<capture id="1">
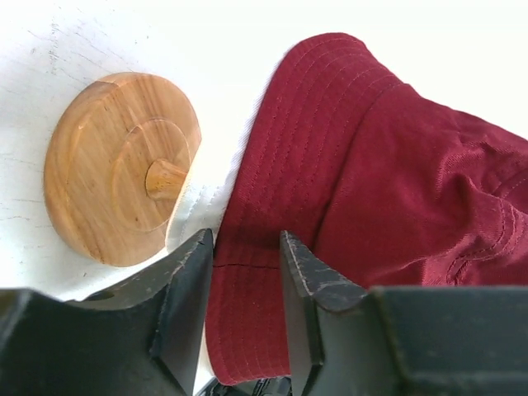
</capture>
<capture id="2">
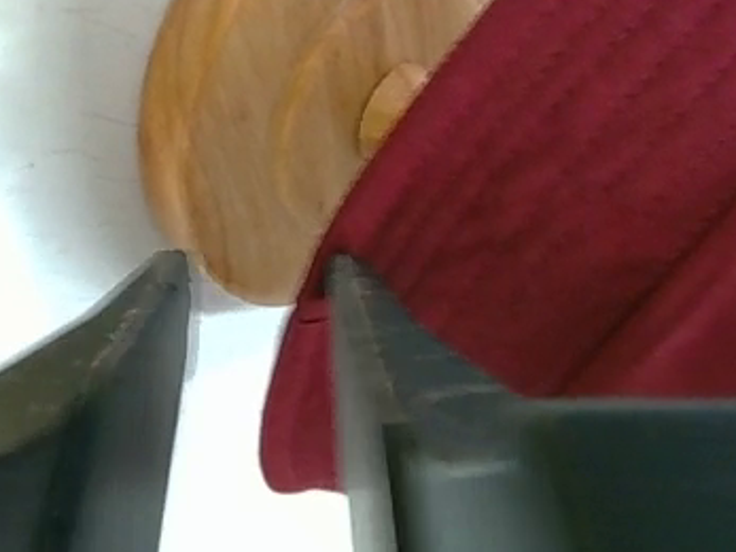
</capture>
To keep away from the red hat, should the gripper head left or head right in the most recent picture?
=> left
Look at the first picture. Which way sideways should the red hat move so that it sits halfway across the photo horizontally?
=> left
